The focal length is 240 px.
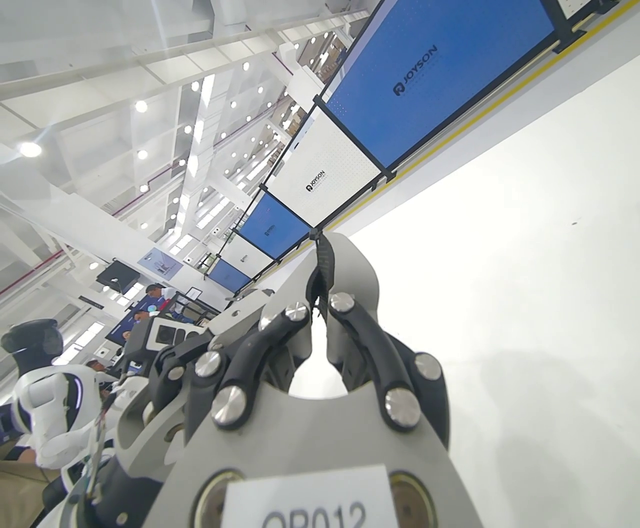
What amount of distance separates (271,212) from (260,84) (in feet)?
20.37

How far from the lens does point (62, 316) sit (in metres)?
5.76

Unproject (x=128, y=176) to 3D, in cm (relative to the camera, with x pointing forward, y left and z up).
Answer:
(631.9, 556.5, 216.1)

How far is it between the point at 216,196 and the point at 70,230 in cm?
346.5

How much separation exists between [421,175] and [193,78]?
6.63m

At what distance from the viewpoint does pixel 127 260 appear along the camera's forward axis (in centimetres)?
475.9

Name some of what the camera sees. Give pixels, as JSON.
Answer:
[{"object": "black zip tie", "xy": [315, 234]}]

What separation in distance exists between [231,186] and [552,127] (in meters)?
7.78

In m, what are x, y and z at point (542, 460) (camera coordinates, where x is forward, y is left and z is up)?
(0.135, -0.132, -0.126)

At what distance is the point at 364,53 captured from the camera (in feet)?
5.94

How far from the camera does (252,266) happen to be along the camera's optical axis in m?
4.45

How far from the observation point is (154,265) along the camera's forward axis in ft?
15.88

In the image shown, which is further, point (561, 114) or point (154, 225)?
point (154, 225)

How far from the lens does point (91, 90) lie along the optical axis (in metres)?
4.41

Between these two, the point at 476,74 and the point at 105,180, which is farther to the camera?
the point at 105,180

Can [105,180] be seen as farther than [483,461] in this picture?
Yes

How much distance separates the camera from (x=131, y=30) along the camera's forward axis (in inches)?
183.39

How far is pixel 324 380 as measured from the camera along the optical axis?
1.081ft
